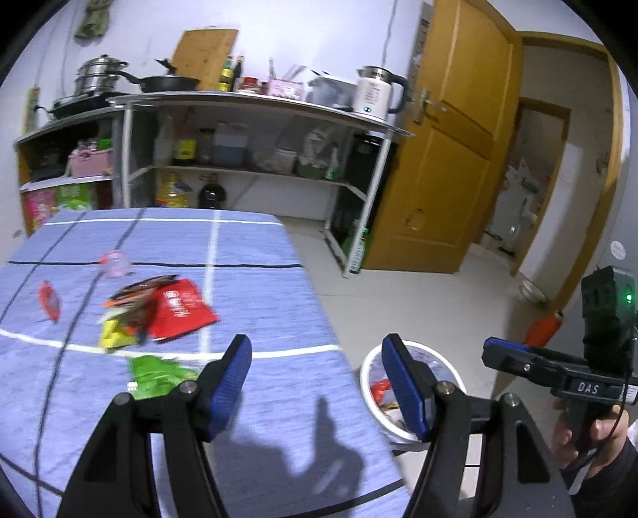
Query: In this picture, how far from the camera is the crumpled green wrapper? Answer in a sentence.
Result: Relative to the camera, the crumpled green wrapper sits at a depth of 14.8 cm.
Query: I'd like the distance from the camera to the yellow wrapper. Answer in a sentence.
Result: The photo places the yellow wrapper at a depth of 16.8 cm.
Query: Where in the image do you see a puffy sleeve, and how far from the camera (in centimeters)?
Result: I can't find the puffy sleeve in this picture.
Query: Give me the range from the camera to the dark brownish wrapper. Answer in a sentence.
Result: The camera sees the dark brownish wrapper at a depth of 22.0 cm.
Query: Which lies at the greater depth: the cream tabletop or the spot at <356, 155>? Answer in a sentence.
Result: I can't tell, because I don't see any cream tabletop.
